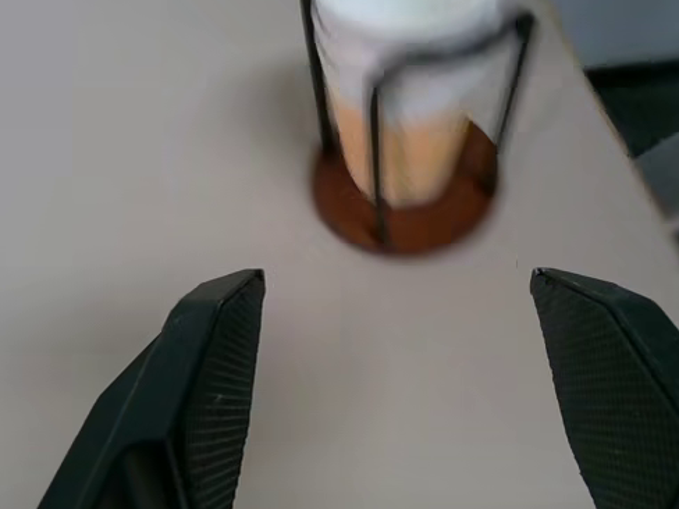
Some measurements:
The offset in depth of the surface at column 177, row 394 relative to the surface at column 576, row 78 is -27 cm.
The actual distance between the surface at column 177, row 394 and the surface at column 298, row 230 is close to 24 cm.
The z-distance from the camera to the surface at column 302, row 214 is 30 cm.
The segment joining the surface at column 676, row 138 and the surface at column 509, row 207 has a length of 29 cm.
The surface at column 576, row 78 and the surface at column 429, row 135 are 15 cm apart.
